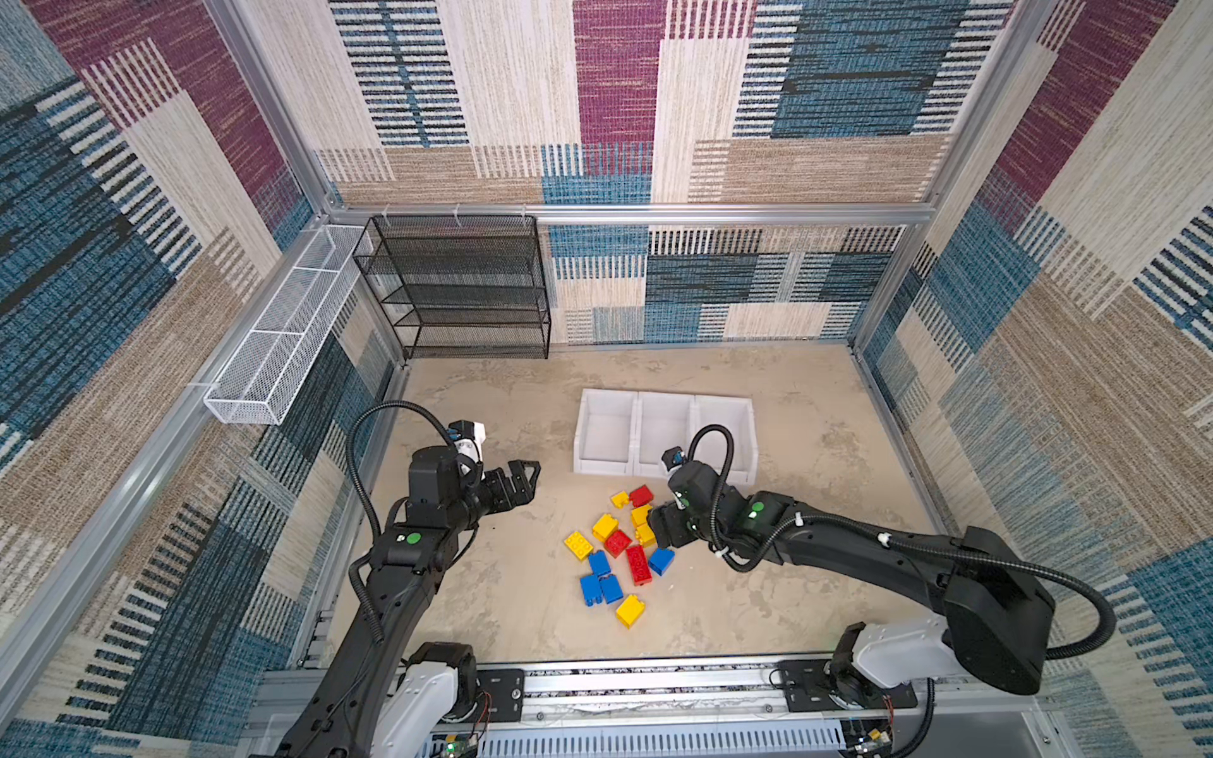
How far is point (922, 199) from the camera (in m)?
0.961
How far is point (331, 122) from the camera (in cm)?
83.0
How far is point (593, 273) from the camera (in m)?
1.104
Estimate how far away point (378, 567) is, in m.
0.533
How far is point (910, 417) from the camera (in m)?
1.075
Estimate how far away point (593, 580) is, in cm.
84.0
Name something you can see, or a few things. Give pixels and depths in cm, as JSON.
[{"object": "red lego", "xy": [616, 543], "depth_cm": 89.1}, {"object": "blue lego", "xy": [592, 593], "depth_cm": 82.4}, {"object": "blue lego", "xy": [599, 561], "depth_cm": 88.1}, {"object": "yellow lego", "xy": [579, 545], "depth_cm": 88.7}, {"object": "blue lego", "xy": [609, 586], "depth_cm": 85.0}, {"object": "white wire mesh basket", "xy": [261, 384], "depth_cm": 71.2}]
